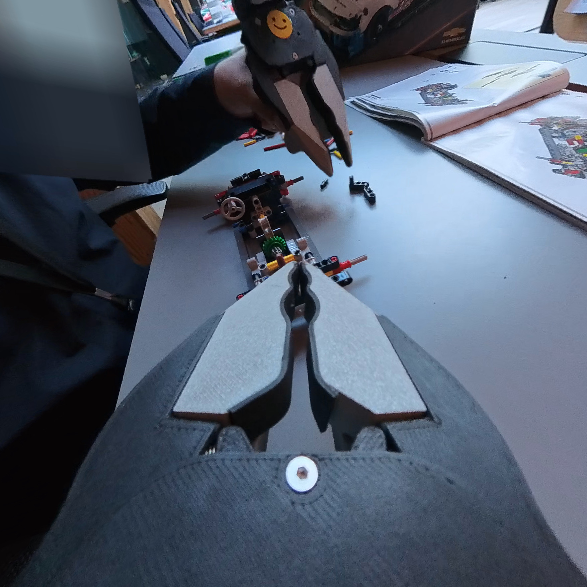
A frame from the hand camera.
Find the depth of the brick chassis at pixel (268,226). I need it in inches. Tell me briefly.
Roughly 9.6 in from the viewpoint.
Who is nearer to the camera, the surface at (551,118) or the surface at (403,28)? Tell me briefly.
The surface at (551,118) is the nearer one.
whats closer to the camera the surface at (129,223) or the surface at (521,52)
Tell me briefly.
Pretty sure it's the surface at (521,52).
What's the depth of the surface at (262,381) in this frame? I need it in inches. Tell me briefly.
Its depth is about 2.8 in.
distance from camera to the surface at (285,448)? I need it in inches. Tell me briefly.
The camera is 6.3 in from the surface at (285,448).
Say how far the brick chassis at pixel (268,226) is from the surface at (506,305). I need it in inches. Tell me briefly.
That's roughly 7.6 in.
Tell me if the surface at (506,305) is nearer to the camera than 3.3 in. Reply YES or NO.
NO.
